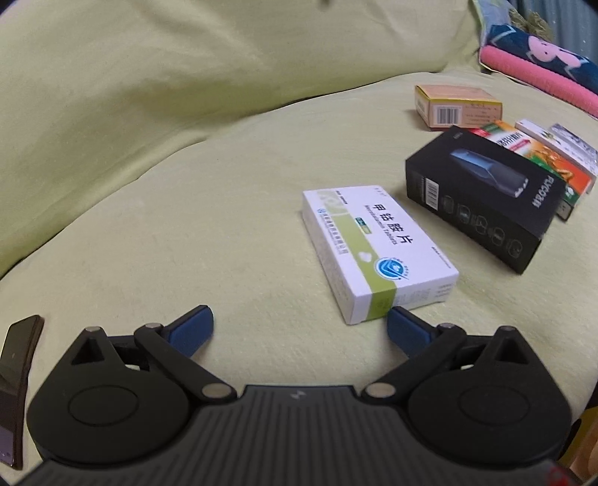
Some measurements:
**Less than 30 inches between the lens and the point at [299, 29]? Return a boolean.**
True

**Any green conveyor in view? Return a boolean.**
False

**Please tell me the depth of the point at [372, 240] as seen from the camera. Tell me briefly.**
It's about 6.9 inches away.

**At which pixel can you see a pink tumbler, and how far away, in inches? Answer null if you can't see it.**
null

